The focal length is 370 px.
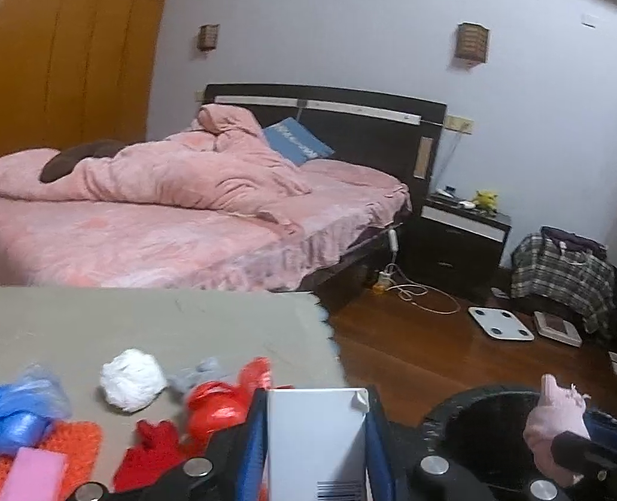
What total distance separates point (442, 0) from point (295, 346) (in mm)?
2438

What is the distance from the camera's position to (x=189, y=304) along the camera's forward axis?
0.47 meters

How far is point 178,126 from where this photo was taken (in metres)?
3.14

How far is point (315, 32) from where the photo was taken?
2.33m

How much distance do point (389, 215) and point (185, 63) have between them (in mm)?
2484

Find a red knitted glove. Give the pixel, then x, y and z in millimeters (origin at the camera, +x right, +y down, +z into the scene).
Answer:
(152, 451), at (-114, 141, 218)

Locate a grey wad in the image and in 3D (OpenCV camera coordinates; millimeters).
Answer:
(201, 371), at (-96, 105, 302)

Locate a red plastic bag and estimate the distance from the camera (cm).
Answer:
(219, 409), 22.8 cm

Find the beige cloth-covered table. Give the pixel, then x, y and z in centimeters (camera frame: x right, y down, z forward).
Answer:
[74, 326], at (-28.6, 8.3, 37.5)

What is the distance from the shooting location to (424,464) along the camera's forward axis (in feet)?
0.23

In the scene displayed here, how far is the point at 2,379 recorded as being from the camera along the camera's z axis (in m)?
0.27

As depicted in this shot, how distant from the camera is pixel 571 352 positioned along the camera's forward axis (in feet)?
4.74

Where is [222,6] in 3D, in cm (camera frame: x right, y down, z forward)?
(-74.6, -217.2, 264.9)

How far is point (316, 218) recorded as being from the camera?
4.122 ft

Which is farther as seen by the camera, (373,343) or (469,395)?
(373,343)

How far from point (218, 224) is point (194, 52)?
269.2 centimetres

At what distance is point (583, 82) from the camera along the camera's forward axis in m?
1.57

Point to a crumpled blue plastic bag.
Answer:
(5,409)

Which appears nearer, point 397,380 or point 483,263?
point 397,380

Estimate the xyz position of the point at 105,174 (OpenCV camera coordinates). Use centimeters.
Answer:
(-67.3, -27.4, 107.5)

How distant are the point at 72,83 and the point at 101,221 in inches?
101.79

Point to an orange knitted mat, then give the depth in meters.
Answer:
(74, 433), 0.219 meters

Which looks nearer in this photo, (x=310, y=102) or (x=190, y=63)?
(x=310, y=102)
